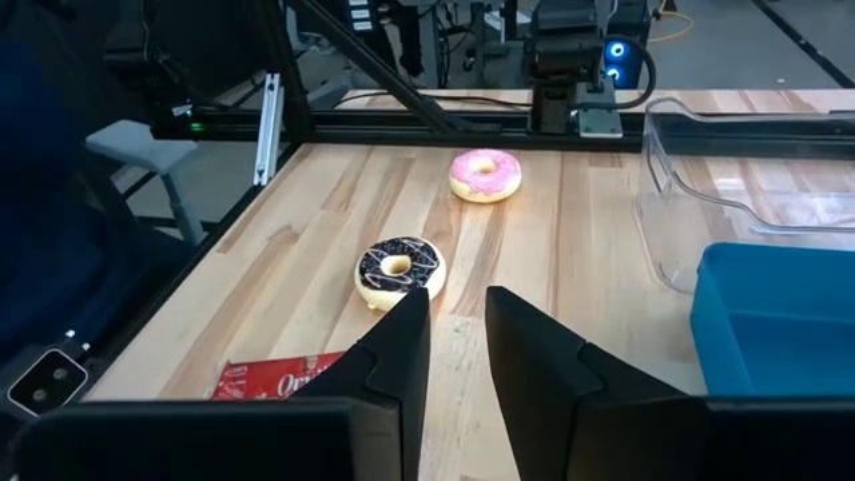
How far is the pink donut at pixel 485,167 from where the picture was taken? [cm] I'd say 50.6 centimeters.
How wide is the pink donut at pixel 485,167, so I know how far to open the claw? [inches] Probably around 3.1 inches.
